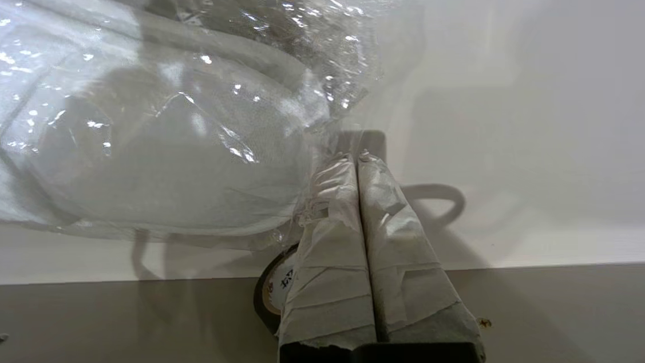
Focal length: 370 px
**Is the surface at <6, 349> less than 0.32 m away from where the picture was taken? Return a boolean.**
true

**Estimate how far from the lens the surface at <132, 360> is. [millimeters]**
191 mm

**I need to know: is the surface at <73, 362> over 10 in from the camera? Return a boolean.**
false

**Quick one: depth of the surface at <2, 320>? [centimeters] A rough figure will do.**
20 cm

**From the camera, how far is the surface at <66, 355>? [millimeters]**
191 mm

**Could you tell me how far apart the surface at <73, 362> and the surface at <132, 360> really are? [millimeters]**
30 mm

